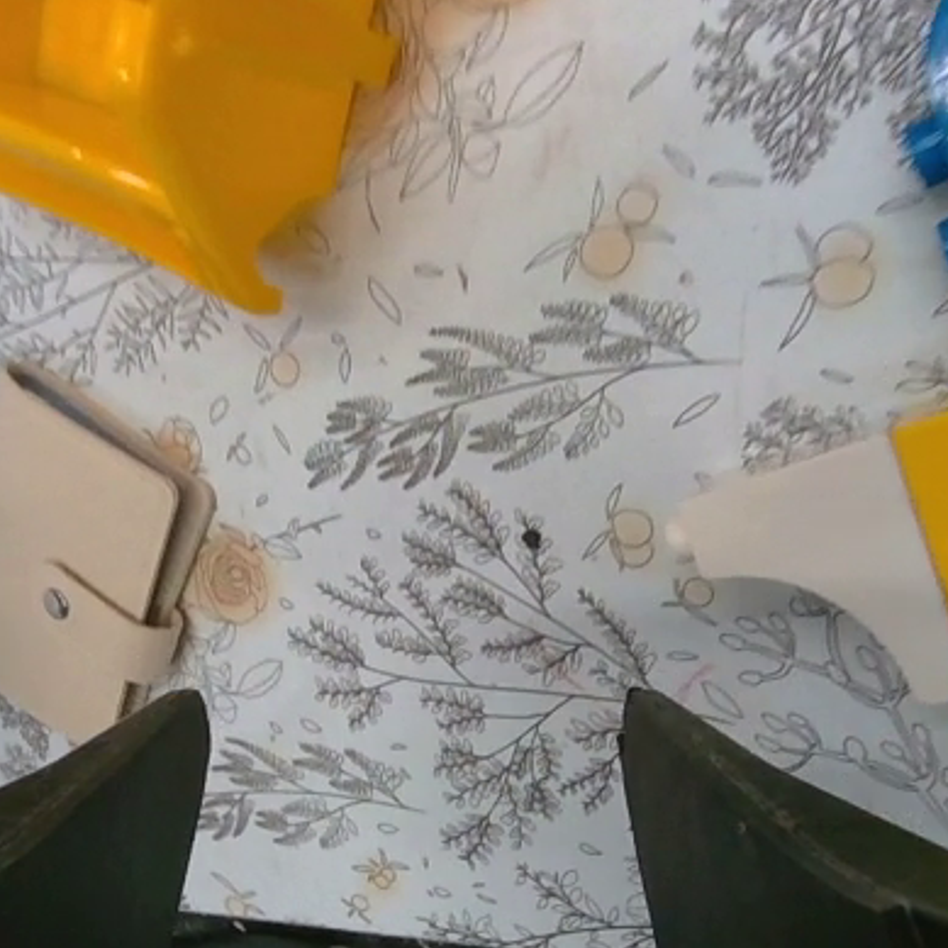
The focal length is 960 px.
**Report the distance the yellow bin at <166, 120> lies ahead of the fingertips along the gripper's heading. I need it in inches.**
3 inches

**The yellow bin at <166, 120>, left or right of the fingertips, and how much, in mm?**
42 millimeters to the left

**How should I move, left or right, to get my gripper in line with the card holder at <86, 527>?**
left

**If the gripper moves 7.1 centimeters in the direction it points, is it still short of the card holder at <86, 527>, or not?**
yes

